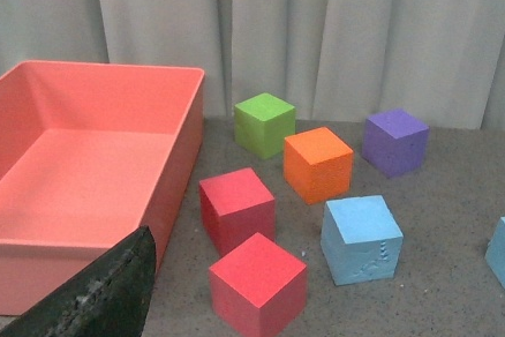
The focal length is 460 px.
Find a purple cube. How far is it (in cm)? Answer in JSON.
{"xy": [396, 136], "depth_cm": 57.9}
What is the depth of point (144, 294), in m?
0.093
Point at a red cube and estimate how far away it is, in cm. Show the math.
Location: (259, 281)
Edge pixels: (226, 255), (292, 320)
Span in pixels = sqrt((292 - 226)**2 + (320 - 255)**2) = 93 px
Real span ~ 8.3 cm
Distance = focal length * real span / span in pixels = 460 * 8.3 / 93 = 41.1 cm
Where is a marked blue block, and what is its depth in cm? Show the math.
Location: (362, 237)
Edge pixels: (356, 198), (367, 280)
Span in pixels = sqrt((367 - 356)**2 + (280 - 198)**2) = 83 px
Real span ~ 8.2 cm
Distance = focal length * real span / span in pixels = 460 * 8.2 / 83 = 45.4 cm
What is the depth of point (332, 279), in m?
0.458
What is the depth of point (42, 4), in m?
0.624
